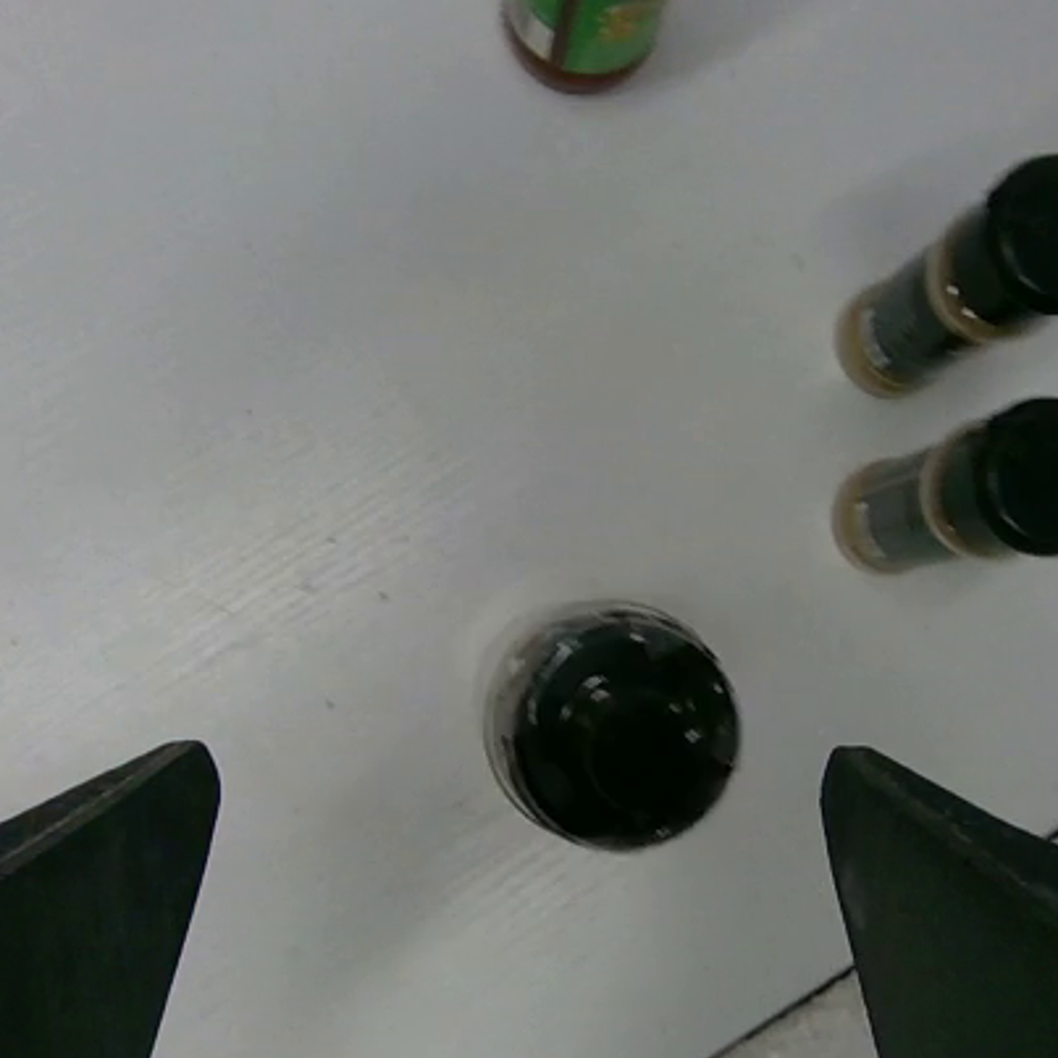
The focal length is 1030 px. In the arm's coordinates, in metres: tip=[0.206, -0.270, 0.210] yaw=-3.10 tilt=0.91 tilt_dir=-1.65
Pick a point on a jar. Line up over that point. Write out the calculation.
Jar: pixel (613, 725)
Spot straight below the gripper: (454, 710)
Gap right in the picture ≈ 0.026 m
Gap up in the picture ≈ 0.002 m
Picture right, in the arm's axes = (cos(yaw), sin(yaw)) = (cos(-3.10), sin(-3.10)) = (-0.999, -0.042)
Picture up, in the arm's axes = (-sin(yaw), cos(yaw)) = (0.042, -0.999)
Move = gap right · picture right + gap up · picture up = 0.026 · (-0.999, -0.042) + 0.002 · (0.042, -0.999) = (-0.026, -0.003) m
Target = tip + move = (0.206, -0.270) + (-0.026, -0.003) = (0.180, -0.273) m
Length of the move = √((-0.026)² + (-0.003)²) = 0.026 m
Already lined up (within 0.02 m)? 0.026 ≥ 0.02, so no
